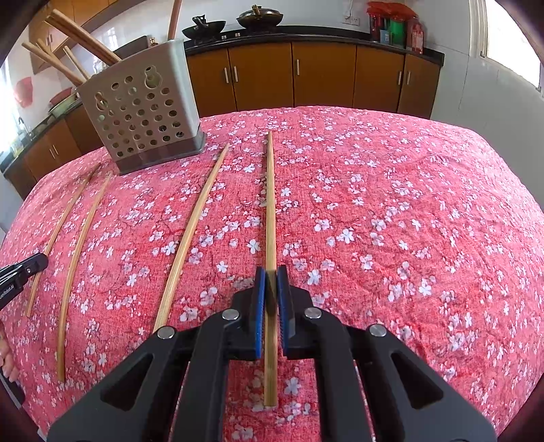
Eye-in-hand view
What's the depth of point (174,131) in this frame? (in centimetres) Roughly 20.9 cm from the viewpoint.
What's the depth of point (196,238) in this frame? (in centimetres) Roughly 15.3 cm from the viewpoint.
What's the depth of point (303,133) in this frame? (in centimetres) Roughly 25.2 cm from the viewpoint.
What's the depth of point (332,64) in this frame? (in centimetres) Roughly 101.2 cm from the viewpoint.
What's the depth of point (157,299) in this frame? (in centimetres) Roughly 12.2 cm from the viewpoint.
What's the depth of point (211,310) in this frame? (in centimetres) Roughly 11.7 cm from the viewpoint.
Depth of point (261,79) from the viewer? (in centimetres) The depth is 109.6 cm.
